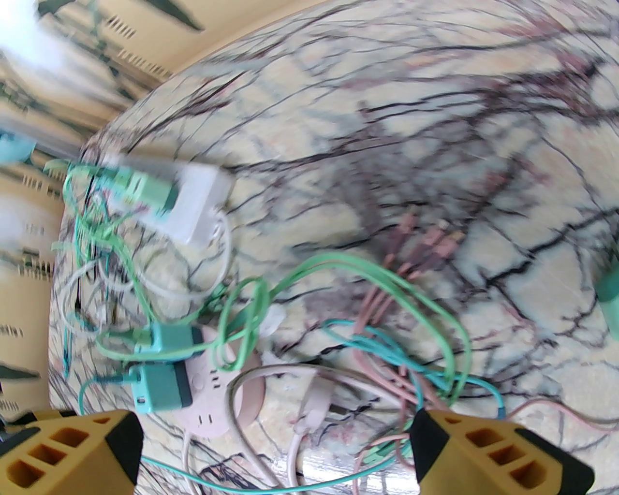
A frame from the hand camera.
The z-distance from the camera to the spot at (x=438, y=93) is 22 cm.
The z-distance from the camera to the spot at (x=240, y=34) is 40 cm.
The z-distance from the camera to the spot at (x=172, y=473) is 28 cm.
The z-distance from the camera to the spot at (x=7, y=225) is 54 cm.
The z-distance from the camera to the spot at (x=55, y=93) is 48 cm.
The z-distance from the camera to the spot at (x=506, y=299) is 17 cm.
Going straight from the spot at (x=7, y=225) to the spot at (x=55, y=93) covers 33 cm.
